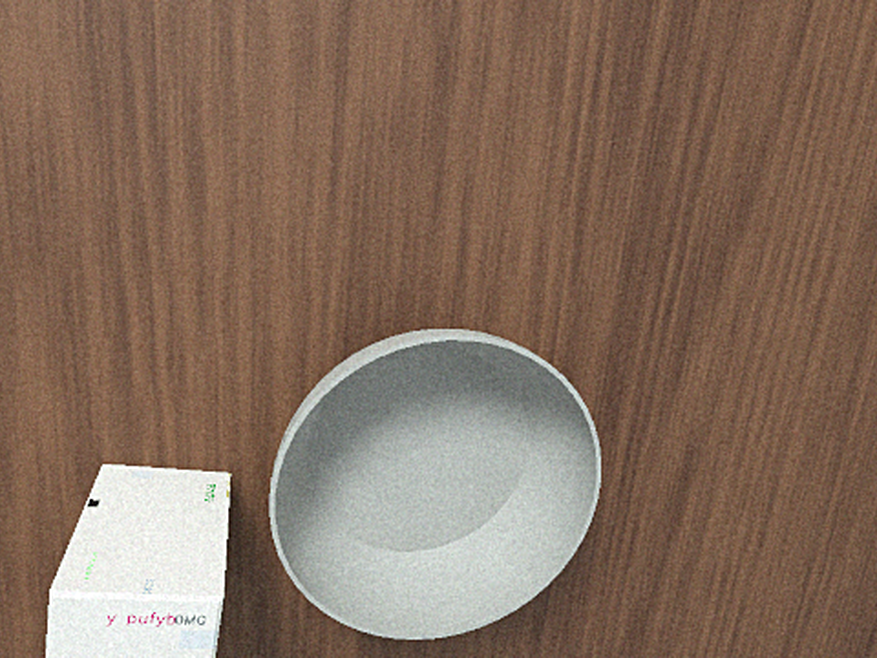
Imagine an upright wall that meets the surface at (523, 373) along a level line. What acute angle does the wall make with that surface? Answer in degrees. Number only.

29

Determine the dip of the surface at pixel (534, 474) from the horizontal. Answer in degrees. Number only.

55

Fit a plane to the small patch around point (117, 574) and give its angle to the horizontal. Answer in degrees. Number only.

90

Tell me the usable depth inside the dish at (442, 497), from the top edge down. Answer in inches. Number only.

1

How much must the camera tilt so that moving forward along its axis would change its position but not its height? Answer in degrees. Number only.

68

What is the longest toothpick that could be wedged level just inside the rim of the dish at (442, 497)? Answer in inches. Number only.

3

